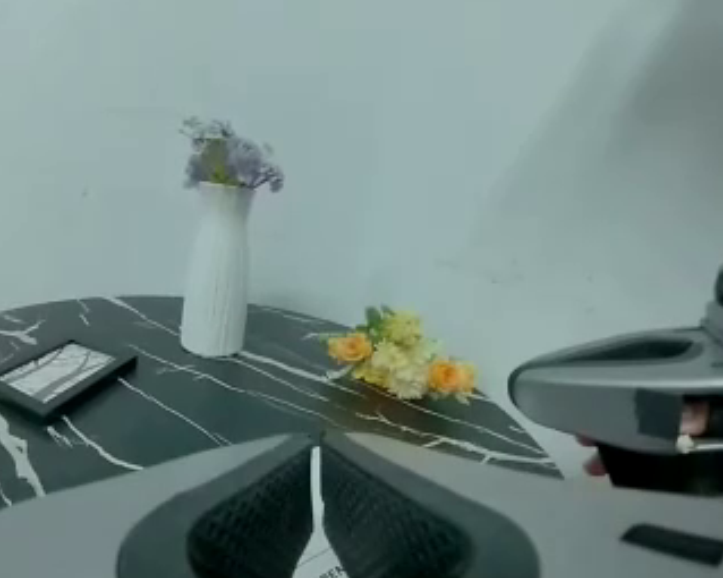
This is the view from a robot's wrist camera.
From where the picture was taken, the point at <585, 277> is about 400 mm away.
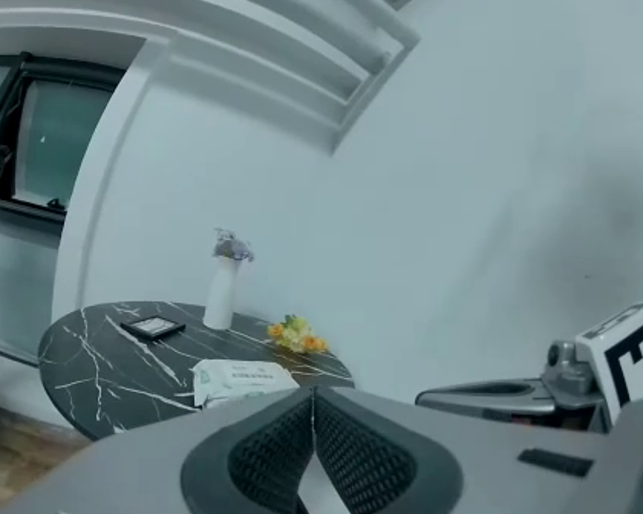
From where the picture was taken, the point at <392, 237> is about 682 mm away.
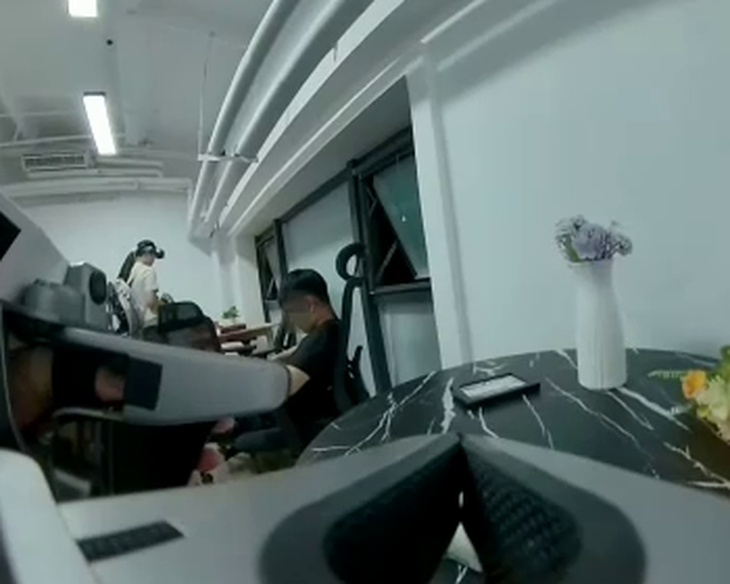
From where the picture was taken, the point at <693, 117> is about 386 mm away.
